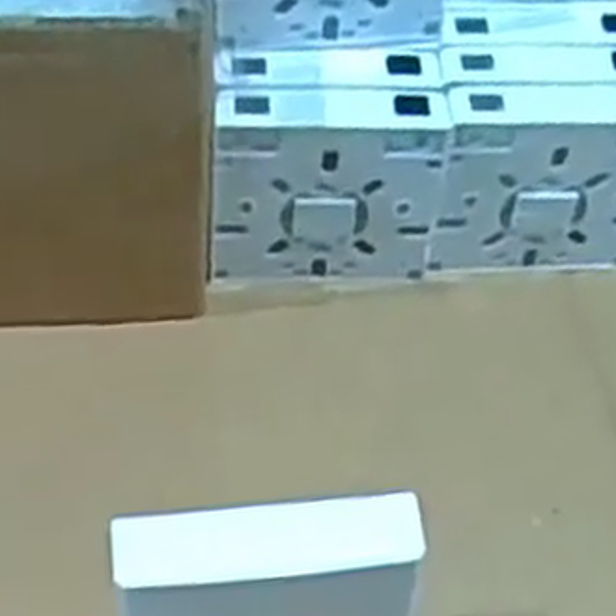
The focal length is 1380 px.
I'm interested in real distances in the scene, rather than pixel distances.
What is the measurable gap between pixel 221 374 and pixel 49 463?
75 millimetres

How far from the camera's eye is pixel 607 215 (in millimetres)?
546

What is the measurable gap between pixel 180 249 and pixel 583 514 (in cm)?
17.4

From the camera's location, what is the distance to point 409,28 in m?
0.518

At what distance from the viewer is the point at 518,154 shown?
20.31 inches

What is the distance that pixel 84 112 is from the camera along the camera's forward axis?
1.506ft

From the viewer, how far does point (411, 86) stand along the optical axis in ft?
1.674

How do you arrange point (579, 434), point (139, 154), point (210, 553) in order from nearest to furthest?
point (210, 553)
point (139, 154)
point (579, 434)

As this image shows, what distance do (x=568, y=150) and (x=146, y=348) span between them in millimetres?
179

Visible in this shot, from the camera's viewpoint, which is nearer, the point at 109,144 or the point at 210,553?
the point at 210,553

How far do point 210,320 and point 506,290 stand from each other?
0.392 ft

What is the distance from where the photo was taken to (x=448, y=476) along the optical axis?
0.511m

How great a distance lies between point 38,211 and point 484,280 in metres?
0.180

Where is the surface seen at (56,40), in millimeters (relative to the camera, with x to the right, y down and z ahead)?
(-80, -85, 433)

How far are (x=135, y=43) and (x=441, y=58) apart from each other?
0.447ft

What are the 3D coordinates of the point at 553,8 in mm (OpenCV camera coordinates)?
(97, -118, 541)

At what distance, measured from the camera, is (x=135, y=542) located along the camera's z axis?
38.5 centimetres

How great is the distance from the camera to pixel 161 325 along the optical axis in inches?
21.40

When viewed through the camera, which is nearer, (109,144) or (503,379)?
(109,144)

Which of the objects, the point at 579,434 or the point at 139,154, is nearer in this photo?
the point at 139,154

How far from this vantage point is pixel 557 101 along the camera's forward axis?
51.0cm

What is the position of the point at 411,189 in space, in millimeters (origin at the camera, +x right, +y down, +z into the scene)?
(39, -45, 520)

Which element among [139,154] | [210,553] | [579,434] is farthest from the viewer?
[579,434]
